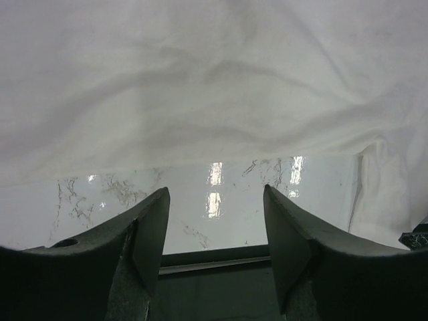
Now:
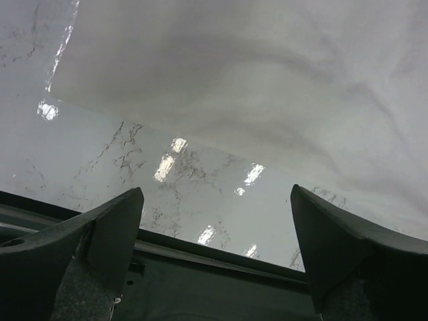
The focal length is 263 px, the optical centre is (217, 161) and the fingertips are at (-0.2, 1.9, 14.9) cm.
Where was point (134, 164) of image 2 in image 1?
[86, 210]
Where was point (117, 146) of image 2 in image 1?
[66, 203]
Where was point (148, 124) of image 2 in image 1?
[77, 176]
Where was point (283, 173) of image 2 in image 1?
[207, 163]
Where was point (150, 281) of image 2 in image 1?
[161, 300]
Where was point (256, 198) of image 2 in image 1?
[207, 194]
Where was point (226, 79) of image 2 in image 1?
[111, 116]
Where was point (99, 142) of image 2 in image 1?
[51, 206]
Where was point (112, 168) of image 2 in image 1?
[71, 220]
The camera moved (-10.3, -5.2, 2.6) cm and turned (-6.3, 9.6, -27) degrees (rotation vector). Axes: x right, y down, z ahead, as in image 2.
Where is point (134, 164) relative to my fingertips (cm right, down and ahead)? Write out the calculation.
Match in image 1: (86, 210)
Lens distortion: small
Without the rotation = (86, 210) rotated by (6.3, -9.6, 27) degrees = (25, 103)
Disparity in x = 25 - 134 = -109 px
Pixels from centre = 25 - 217 = -192 px
Depth = (focal length * move right - pixels from centre * move ahead) / disparity = (263 * (-10.3) - (-192) * 2.6) / (-109) = (-2708.9 - (-499.2)) / (-109) = -2209.7 / (-109) = 20.3 cm
Right of the camera = (x - centre x) * depth / focal length = (134 - 217) * 20.3 / 263 = -6.4 cm
Down from the camera = (y - centre y) * depth / focal length = (164 - 161) * 20.3 / 263 = 0.2 cm
Offset = (right, down, depth) - fingertips = (-6.4, 0.2, 20.3) - (-0.2, 1.9, 14.9) = (-6.2, -1.7, 5.4) cm
Between the fingers? no
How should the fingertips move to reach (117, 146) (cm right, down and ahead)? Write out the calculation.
Match in image 1: (66, 203)
Lens distortion: small
Without the rotation = (66, 203) rotated by (6.3, -9.6, 27) degrees = (5, 85)
Disparity in x = 5 - 117 = -112 px
Pixels from centre = 5 - 217 = -212 px
Depth = (focal length * move right - pixels from centre * move ahead) / disparity = (263 * (-10.3) - (-212) * 2.6) / (-112) = (-2708.9 - (-551.2)) / (-112) = -2157.7 / (-112) = 19.3 cm
Right of the camera = (x - centre x) * depth / focal length = (117 - 217) * 19.3 / 263 = -7.3 cm
Down from the camera = (y - centre y) * depth / focal length = (146 - 161) * 19.3 / 263 = -1.1 cm
Offset = (right, down, depth) - fingertips = (-7.3, -1.1, 19.3) - (-0.2, 1.9, 14.9) = (-7.1, -3.0, 4.4) cm
Between the fingers? no
